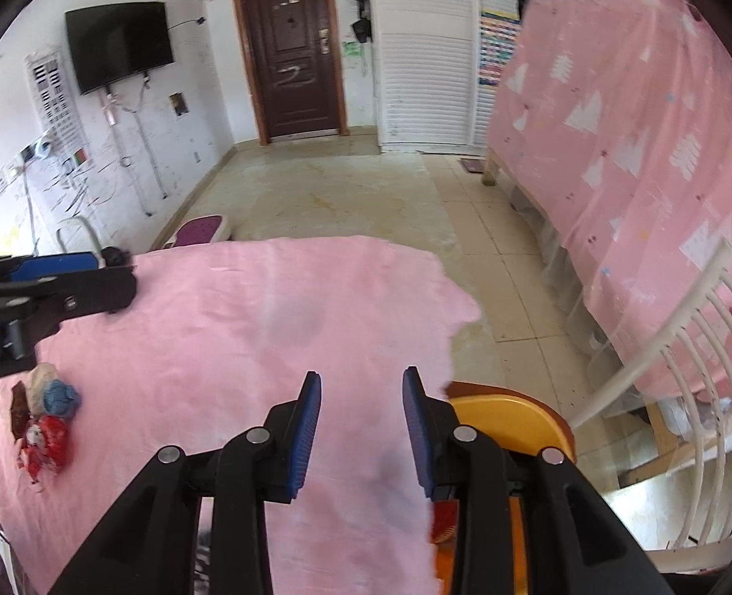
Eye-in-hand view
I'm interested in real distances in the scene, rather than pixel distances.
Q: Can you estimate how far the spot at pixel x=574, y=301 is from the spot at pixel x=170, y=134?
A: 2546 mm
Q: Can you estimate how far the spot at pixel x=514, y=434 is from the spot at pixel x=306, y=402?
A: 285 mm
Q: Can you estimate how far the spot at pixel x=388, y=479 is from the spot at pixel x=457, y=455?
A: 74 mm
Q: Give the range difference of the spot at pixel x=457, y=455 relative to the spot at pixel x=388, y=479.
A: -56 mm
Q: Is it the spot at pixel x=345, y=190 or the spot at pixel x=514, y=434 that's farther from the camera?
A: the spot at pixel x=345, y=190
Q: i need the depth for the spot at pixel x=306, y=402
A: 94 mm
